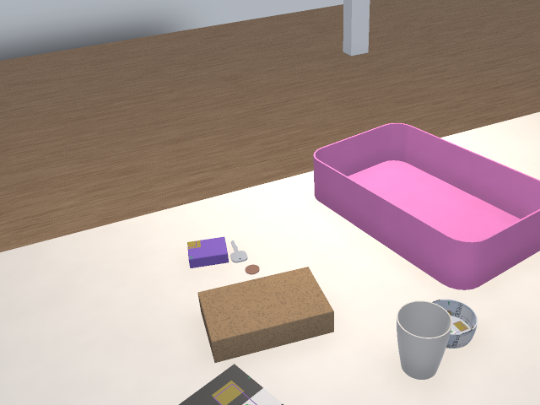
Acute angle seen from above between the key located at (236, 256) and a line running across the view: 74 deg
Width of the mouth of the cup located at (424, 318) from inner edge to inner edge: 6.0 cm
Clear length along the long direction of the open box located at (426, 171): 36.4 cm
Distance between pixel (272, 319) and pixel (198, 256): 20.8 cm
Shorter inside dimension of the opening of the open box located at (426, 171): 22.3 cm
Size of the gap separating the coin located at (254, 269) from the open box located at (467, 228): 19.3 cm
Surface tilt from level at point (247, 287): 0 deg
